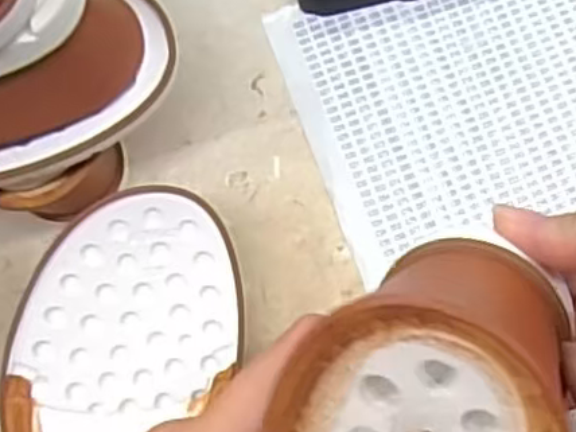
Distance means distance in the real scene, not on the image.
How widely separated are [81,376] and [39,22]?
0.15m

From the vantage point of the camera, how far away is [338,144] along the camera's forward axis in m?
0.40

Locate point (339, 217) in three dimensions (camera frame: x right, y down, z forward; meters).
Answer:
(0.024, 0.000, 0.394)

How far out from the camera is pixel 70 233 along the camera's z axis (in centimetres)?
35.5

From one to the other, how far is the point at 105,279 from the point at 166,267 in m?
0.02

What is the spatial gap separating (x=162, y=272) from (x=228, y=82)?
105 mm

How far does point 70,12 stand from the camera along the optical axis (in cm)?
29.4

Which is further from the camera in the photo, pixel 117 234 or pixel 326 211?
pixel 326 211

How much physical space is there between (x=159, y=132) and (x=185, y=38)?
0.05 m

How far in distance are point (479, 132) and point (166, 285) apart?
0.15 meters

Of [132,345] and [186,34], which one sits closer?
[132,345]

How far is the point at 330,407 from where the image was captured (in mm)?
185

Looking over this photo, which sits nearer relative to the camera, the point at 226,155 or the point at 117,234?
the point at 117,234

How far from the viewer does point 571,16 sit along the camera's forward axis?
39.8cm

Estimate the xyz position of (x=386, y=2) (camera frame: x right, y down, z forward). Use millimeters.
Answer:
(48, -105, 414)

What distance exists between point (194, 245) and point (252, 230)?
4.8cm

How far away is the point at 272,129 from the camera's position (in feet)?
1.35

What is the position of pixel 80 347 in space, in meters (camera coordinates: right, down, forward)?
(-0.081, 0.051, 0.368)

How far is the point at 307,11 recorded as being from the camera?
41.7 centimetres

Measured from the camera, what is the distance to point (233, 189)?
16.01 inches

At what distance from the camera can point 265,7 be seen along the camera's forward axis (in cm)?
42.2
